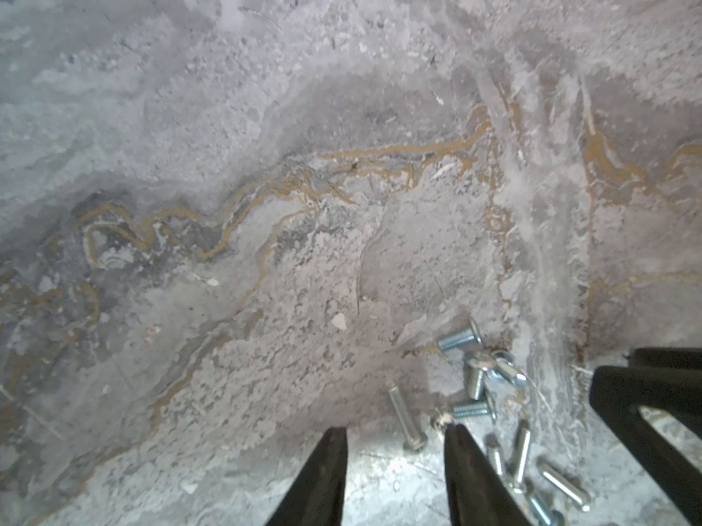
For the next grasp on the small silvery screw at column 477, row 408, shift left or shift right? Hmm, right.
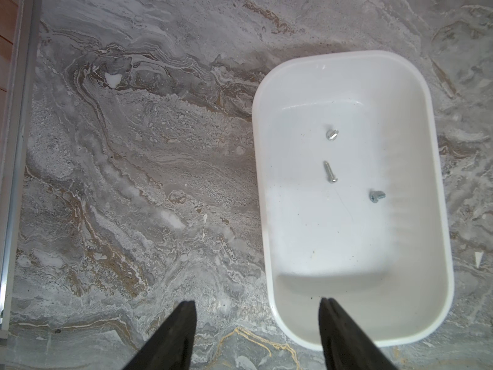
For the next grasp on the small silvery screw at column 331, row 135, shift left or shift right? Hmm, right.
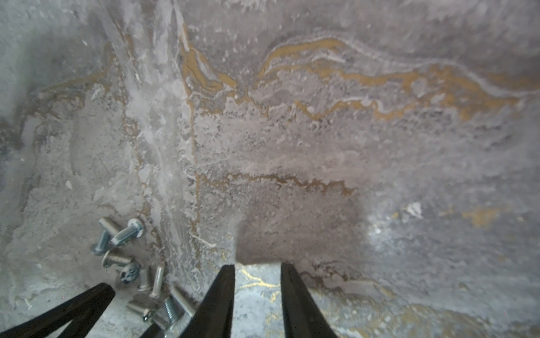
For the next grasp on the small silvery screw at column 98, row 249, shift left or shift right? Hmm, left.
